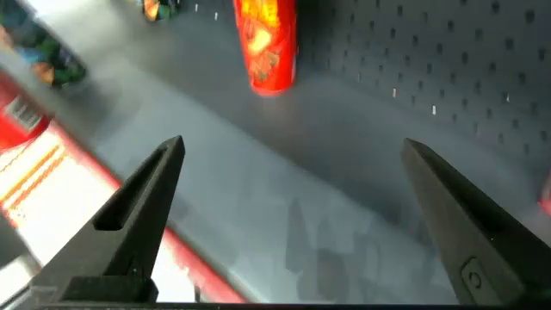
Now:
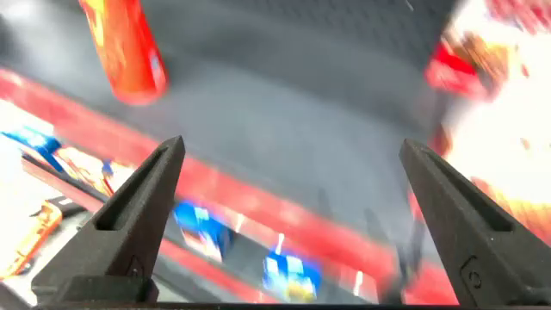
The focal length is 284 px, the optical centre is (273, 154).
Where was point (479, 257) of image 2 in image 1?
on the gripper
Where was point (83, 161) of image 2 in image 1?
hidden
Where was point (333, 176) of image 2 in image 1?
out of view
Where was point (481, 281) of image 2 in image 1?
on the gripper
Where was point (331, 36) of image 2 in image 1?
[415, 122]
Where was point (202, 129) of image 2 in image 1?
[258, 255]
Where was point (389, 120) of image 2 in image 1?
hidden
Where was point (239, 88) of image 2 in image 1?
[301, 198]
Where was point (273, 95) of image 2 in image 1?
[337, 213]
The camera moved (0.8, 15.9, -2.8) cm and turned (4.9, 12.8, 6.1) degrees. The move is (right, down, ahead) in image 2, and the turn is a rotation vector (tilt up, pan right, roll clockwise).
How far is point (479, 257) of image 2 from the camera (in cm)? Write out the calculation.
In image 1: it moves with the camera, so can't triangulate
Depth ≈ 7.5 cm
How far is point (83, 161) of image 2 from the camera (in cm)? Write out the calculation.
In image 1: hidden, so can't triangulate
Depth ≈ 60.9 cm
